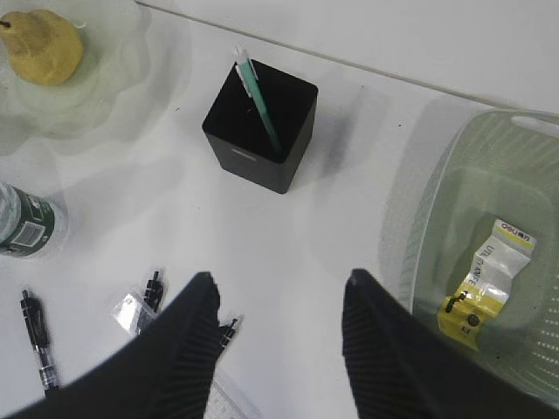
How far off is the waste paper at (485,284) from the hand's fingertips (meters)? -> 0.318
What's the distance from my viewpoint to the pear (meters)? -> 0.415
Tell me if the pear is further right than the fingers. Write 1 for yes and 0 for no. -> 0
In its own camera frame, must the tool tip rise or drop to point straight at the pear? -> up
